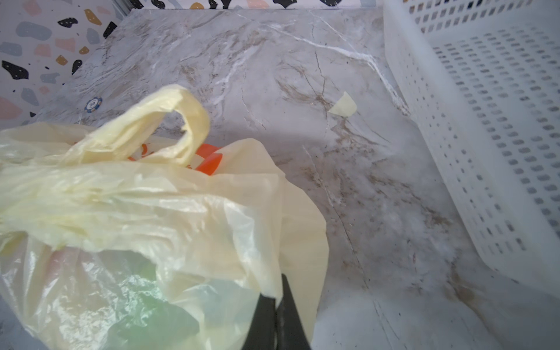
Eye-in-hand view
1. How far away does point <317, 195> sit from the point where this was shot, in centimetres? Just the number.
23.4
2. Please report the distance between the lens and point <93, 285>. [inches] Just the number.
4.7
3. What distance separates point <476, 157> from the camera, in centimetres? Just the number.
11.5
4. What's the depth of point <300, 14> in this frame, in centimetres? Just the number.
38.6
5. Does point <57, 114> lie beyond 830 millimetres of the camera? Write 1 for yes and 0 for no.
0
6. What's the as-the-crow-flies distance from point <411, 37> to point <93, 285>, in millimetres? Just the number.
282
